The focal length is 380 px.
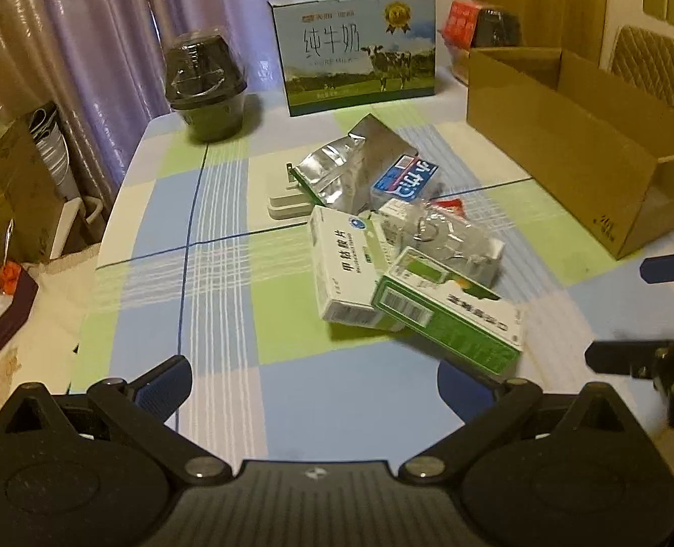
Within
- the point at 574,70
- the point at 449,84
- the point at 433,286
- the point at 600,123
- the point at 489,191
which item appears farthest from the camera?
the point at 449,84

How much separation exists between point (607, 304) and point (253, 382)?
33.8cm

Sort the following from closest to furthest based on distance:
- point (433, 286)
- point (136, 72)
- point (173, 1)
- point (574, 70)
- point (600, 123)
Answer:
point (433, 286) < point (600, 123) < point (574, 70) < point (173, 1) < point (136, 72)

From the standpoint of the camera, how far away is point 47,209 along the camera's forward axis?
996 millimetres

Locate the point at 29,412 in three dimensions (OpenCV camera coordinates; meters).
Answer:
(-0.077, 0.036, 0.066)

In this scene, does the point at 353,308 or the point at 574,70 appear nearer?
the point at 353,308

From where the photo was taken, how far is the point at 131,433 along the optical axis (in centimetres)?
6.6

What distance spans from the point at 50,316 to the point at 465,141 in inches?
37.25

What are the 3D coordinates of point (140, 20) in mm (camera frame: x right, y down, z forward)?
(-733, -967, 1049)

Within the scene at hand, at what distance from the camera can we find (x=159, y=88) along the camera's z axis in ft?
4.274

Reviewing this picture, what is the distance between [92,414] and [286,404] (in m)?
0.206

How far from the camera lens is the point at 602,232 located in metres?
0.346

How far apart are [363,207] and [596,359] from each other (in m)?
0.301

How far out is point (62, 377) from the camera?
59.6cm

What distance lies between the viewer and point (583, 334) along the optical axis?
283mm

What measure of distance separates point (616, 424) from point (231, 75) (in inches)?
23.52

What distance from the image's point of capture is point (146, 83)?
126.6 centimetres

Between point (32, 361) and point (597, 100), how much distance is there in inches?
48.07

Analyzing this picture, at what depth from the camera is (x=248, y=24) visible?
123.5cm

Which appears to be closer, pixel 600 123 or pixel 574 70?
pixel 600 123

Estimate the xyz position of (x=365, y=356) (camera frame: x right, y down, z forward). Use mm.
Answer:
(23, 67, 296)

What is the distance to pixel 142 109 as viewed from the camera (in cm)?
133.8

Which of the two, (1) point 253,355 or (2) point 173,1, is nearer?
(1) point 253,355
